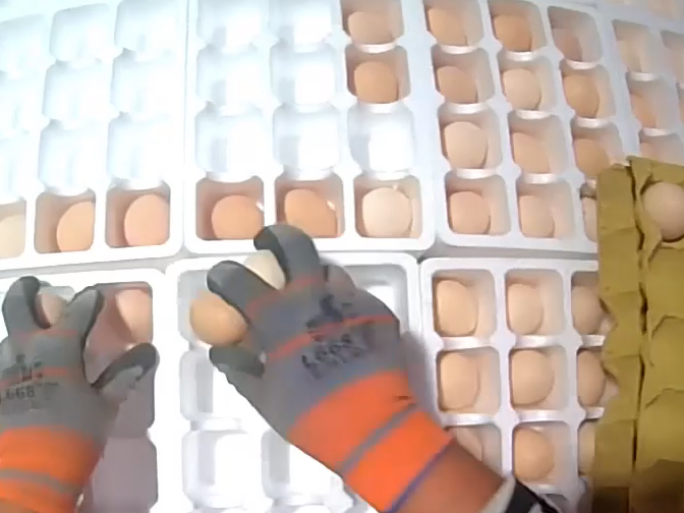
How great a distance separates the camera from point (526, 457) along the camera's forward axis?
0.470m

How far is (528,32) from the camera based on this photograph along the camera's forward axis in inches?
21.57

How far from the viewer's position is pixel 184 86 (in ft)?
1.570

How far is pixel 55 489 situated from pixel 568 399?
37.4 cm

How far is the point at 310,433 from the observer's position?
33.1 cm

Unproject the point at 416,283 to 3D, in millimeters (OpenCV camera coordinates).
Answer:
(54, 19, 458)

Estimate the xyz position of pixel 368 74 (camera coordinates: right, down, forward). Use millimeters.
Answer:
(24, -154, 514)

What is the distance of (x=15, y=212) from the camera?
0.458 m

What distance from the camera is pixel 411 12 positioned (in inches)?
20.05

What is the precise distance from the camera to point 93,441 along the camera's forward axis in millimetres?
355

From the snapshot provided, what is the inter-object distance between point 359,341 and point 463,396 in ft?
0.611

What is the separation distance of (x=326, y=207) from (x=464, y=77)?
0.182 metres

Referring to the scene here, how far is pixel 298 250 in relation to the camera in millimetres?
359

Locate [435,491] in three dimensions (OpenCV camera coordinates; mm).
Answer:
(50, 119, 305)

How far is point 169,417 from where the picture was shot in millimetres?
426

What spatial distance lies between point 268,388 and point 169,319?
127 millimetres
